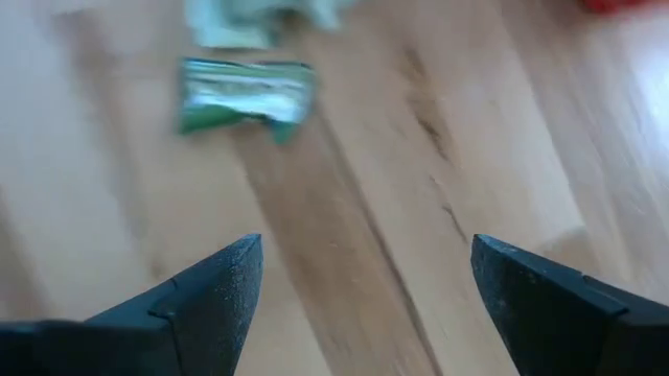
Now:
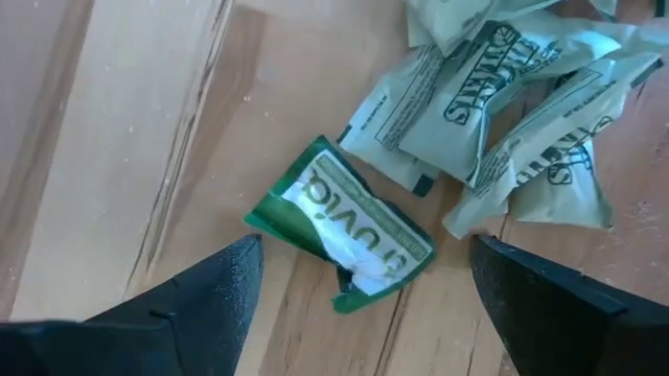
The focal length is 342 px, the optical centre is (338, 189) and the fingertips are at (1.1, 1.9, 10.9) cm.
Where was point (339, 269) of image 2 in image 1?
[261, 119]
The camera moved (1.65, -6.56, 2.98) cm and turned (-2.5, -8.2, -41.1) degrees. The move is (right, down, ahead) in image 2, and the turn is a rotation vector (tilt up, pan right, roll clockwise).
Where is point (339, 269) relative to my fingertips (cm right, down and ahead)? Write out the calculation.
In image 1: (261, 119)
Lens distortion: small
Without the rotation = (261, 119) rotated by (2.5, 8.2, 41.1) degrees = (376, 89)
Shift in y = 89 - 269 = -180 px
Pixels from centre = 89 - 189 = -100 px
Depth = (focal length * move down - pixels from centre * move ahead) / shift = (342 * (-6.56) - (-100) * 2.98) / (-180) = (-2243.52 - (-298)) / (-180) = -1945.52 / (-180) = 10.8 cm
Right of the camera = (x - centre x) * depth / focal length = (339 - 338) * 10.8 / 342 = 0.0 cm
Down from the camera = (y - centre y) * depth / focal length = (269 - 189) * 10.8 / 342 = 2.5 cm
Offset = (right, down, depth) - fingertips = (0.0, 2.5, 10.8) - (1.1, 1.9, 10.9) = (-1.1, 0.6, -0.1) cm
Would the fingertips close on that exact spot? yes
